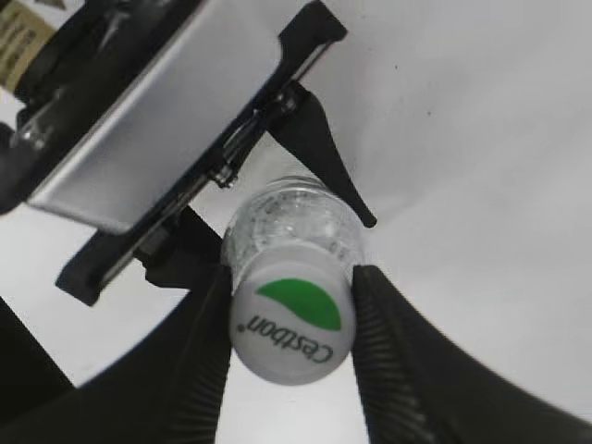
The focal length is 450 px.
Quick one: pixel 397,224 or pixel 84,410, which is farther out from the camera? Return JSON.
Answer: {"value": "pixel 397,224"}
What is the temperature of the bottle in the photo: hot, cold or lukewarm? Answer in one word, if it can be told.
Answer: Unknown
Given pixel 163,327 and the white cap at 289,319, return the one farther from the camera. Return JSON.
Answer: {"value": "white cap at 289,319"}
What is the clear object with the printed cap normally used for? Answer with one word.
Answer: Drinking
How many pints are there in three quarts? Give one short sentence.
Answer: There are six pints in three quarts.
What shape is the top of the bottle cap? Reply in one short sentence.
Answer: The top of the bottle cap is round.
